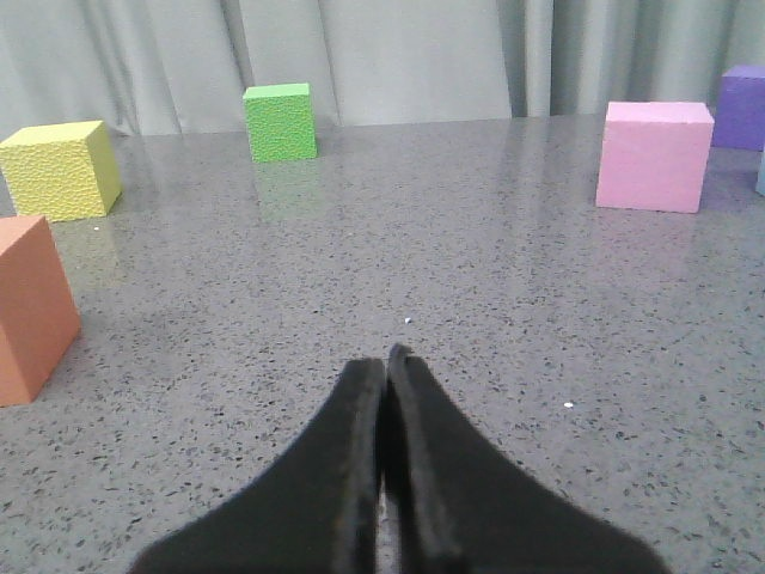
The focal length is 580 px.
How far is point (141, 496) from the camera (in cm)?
19.6
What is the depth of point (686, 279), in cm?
30.7
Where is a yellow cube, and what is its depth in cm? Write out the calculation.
Pixel: (60, 168)
Endpoints: (54, 124), (65, 219)
Size in pixels = √((65 - 54)² + (219 - 124)²) = 96 px
True size ≈ 7.5 cm
Depth = focal length · true size / size in pixels = 580 · 7.5 / 96 = 45.3 cm
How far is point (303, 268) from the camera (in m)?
0.346
